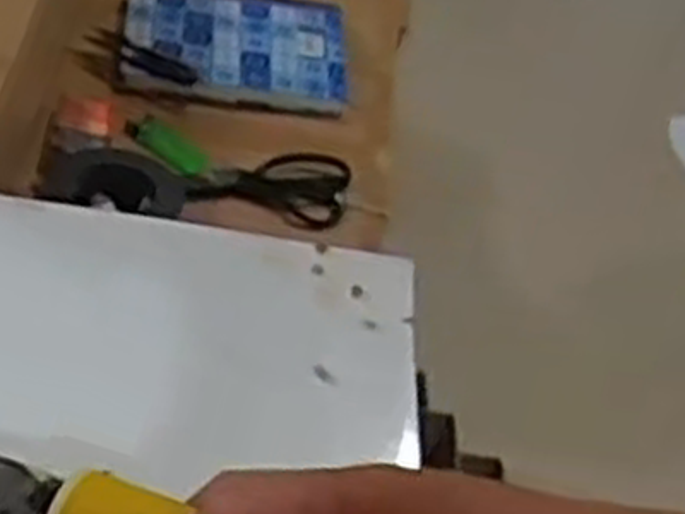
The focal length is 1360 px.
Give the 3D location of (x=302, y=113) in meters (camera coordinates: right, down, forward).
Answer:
(-0.036, -0.125, 1.193)

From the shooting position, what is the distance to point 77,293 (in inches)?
35.76

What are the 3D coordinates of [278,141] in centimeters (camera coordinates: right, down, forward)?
(-5.5, -9.8, 115.3)

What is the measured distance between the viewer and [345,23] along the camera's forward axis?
1.298 metres

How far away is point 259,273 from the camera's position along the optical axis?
3.016 ft

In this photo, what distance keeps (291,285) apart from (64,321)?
0.512ft

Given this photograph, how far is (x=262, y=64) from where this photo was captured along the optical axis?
48.46 inches

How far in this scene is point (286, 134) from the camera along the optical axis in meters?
1.159

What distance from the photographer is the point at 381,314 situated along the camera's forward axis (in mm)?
910

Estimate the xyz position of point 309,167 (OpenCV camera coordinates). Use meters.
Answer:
(-0.028, -0.075, 1.141)

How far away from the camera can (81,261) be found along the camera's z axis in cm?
91.2

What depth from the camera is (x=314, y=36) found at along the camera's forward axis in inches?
49.67

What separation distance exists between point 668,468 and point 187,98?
46.60 inches

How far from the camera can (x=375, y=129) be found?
1.239 meters

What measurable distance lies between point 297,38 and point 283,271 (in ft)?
1.276
